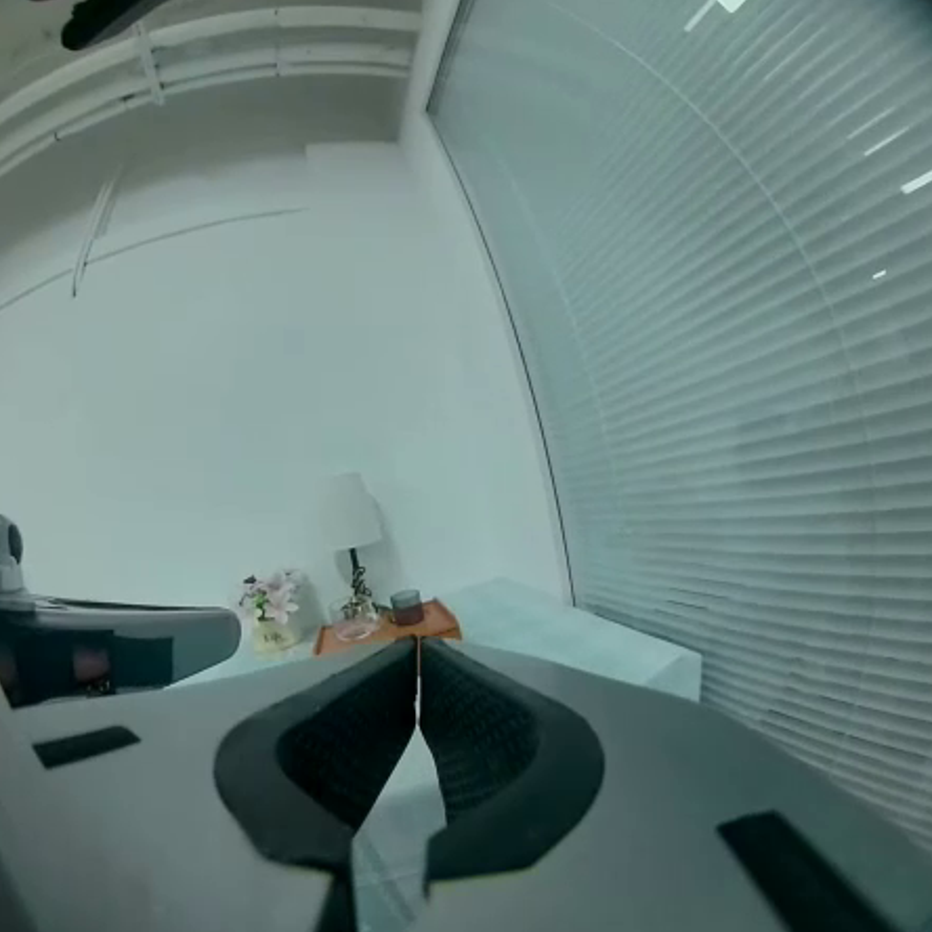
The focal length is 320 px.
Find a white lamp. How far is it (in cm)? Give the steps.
Position in the image: (349, 517)
Edges: (332, 547), (381, 523)
Size in pixels = √((381 − 332)² + (547 − 523)²) = 55 px
Actual size ≈ 12.6 cm
Distance = focal length × actual size / size in pixels = 320 × 12.6 / 55 = 73.3 cm
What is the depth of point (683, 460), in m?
0.36
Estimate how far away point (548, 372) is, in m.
0.60
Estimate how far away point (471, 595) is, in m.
0.80
